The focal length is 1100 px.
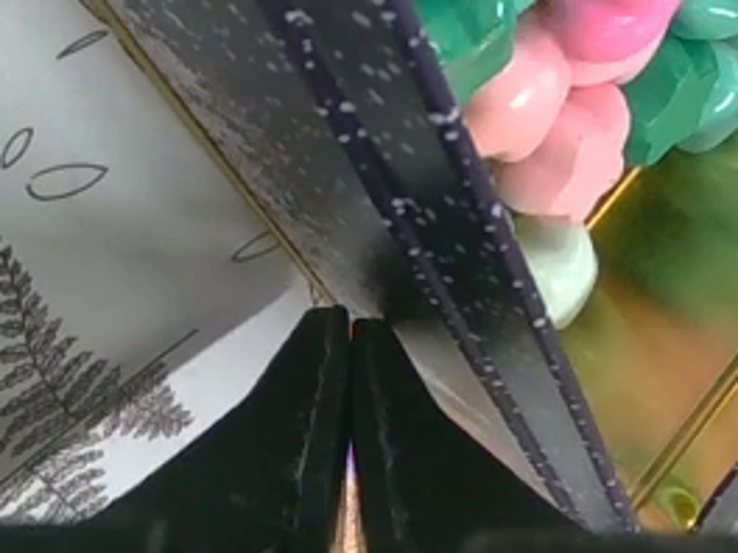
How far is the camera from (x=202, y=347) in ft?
0.501

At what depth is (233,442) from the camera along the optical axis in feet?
0.320

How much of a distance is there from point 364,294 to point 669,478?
0.209ft

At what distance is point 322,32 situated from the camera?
80mm

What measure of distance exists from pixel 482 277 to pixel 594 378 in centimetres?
8.6

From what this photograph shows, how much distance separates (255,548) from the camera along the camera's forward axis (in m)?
0.074

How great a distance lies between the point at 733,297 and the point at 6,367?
116mm

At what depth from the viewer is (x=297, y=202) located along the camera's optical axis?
0.402ft

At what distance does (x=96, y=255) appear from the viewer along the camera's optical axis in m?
0.131

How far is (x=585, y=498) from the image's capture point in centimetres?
13.8

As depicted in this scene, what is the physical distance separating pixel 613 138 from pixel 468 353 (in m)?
0.051

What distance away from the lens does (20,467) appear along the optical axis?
139 millimetres

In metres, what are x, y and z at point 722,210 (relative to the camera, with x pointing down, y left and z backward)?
(-0.011, -0.061, -0.190)

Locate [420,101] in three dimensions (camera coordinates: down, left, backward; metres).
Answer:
(-0.013, -0.004, -0.079)

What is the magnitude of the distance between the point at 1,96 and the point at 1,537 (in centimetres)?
8.7

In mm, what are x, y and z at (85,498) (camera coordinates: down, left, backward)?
(30, 39, -150)

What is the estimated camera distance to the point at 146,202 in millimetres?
133

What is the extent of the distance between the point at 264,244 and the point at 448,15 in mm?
46
